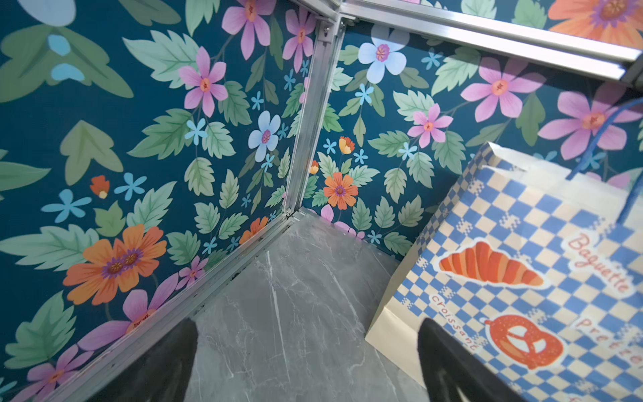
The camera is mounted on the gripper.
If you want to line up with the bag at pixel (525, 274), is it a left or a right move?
Right
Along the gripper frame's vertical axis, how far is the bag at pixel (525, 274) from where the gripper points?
5.6 centimetres down
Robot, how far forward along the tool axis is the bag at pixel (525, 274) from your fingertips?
8.9 centimetres
